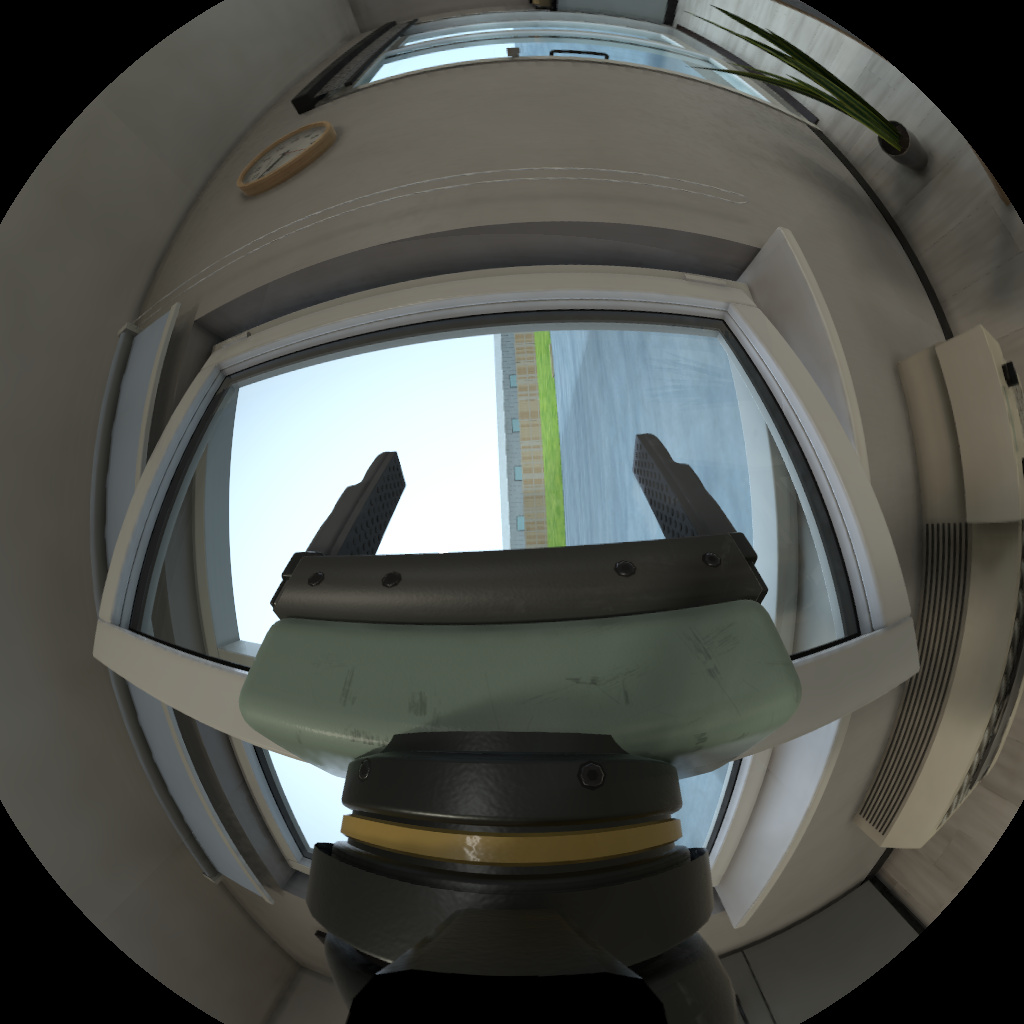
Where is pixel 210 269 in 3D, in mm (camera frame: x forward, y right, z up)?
(461, -693, 558)

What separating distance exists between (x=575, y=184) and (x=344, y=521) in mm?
653

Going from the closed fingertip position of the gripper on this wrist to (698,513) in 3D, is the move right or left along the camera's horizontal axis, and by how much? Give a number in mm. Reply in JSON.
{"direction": "right", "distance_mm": 57}

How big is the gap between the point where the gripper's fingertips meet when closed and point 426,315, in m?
0.43

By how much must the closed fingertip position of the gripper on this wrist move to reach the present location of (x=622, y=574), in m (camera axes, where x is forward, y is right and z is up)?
(-0.092, 0.021, -0.037)

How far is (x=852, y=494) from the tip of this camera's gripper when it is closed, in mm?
366

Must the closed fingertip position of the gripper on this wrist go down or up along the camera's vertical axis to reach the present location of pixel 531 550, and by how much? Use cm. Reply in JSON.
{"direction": "down", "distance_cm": 3.3}

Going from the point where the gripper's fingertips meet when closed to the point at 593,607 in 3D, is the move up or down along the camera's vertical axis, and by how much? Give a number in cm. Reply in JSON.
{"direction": "down", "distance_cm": 4.3}

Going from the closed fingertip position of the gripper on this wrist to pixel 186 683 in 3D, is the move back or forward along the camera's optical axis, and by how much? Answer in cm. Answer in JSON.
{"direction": "forward", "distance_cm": 4.9}

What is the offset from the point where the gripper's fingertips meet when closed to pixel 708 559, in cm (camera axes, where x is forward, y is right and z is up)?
(-9.3, 4.1, -3.5)

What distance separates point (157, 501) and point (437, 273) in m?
0.61

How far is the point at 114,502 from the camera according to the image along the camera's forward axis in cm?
39.9

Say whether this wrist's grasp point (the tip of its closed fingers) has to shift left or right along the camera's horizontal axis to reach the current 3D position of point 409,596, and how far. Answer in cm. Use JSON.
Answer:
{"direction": "left", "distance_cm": 2.3}

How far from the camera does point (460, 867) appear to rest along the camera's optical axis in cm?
2.6

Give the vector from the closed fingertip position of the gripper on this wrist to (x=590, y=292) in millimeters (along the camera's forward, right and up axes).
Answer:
(271, 111, 291)

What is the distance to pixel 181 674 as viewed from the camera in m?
0.21

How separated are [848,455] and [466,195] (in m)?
0.67

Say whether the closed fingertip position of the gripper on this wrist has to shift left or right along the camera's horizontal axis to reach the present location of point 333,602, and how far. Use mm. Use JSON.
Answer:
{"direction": "left", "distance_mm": 41}

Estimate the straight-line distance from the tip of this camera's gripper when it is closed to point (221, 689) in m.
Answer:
0.32

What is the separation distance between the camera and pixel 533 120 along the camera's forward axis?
1.403 feet
